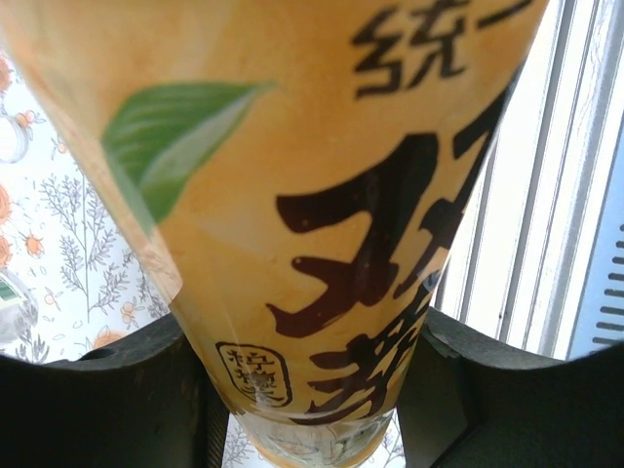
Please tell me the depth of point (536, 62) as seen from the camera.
Around 24.2 centimeters.
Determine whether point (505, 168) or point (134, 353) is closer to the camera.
Point (134, 353).
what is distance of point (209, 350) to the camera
Around 7.6 centimeters.
